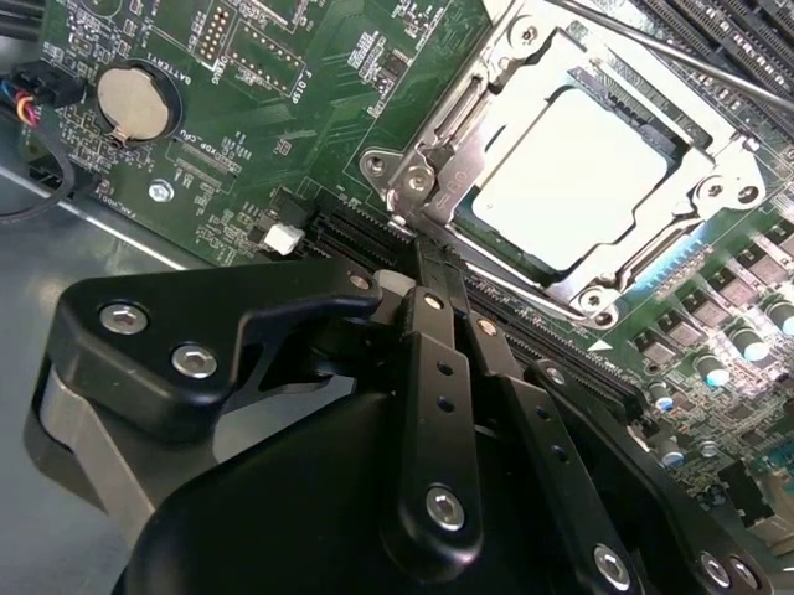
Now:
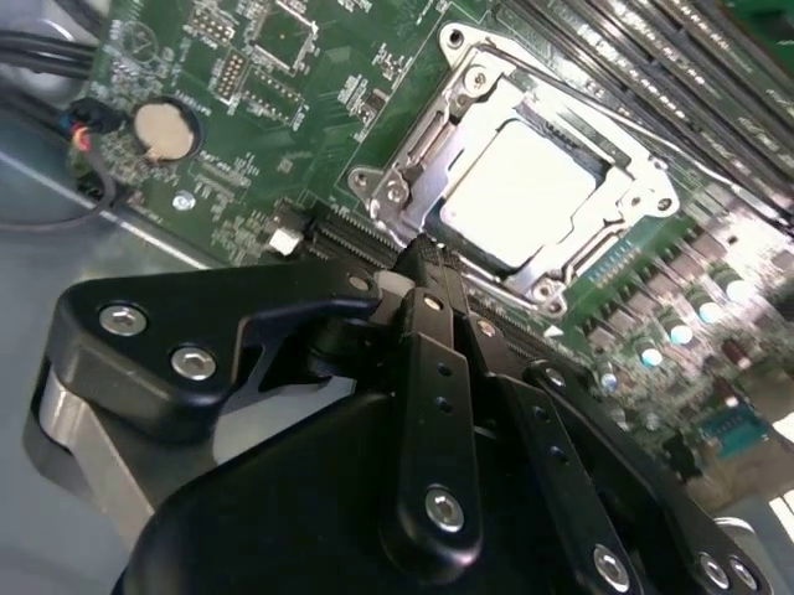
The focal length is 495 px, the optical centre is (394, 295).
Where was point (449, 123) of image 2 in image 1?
[488, 92]
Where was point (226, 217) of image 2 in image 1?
[212, 210]
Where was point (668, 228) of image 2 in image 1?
[749, 224]
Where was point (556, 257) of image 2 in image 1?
[611, 259]
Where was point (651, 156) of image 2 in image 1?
[738, 135]
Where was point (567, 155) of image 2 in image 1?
[634, 133]
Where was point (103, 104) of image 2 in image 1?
[59, 70]
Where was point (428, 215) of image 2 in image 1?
[458, 207]
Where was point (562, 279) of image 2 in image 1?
[616, 285]
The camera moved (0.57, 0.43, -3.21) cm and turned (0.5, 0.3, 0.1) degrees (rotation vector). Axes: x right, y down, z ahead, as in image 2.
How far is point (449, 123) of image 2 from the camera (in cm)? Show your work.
In image 1: (488, 92)
Lens distortion: small
Corrected for the turn = (488, 92) rotated by (-0.5, -0.3, -0.1) degrees = (485, 97)
Disparity in x = 485 − 449 = 36 px
Pixels from centre = 485 − 394 = 91 px
Depth = (focal length × move right − pixels from centre × move ahead) / disparity = (495 × 0.57 − 91 × (-3.21)) / 36 = (282.15 − (-292.11)) / 36 = 574.26 / 36 = 16.0 cm
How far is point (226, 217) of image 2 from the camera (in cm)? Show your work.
In image 1: (212, 210)
Lens distortion: small
Corrected for the turn = (212, 210) rotated by (-0.5, -0.3, -0.1) degrees = (209, 215)
Disparity in x = 209 − 226 = -17 px
Pixels from centre = 209 − 394 = -185 px
Depth = (focal length × move right − pixels from centre × move ahead) / disparity = (495 × 0.57 − (-185) × (-3.21)) / (-17) = (282.15 − 593.85) / (-17) = -311.7 / (-17) = 18.3 cm
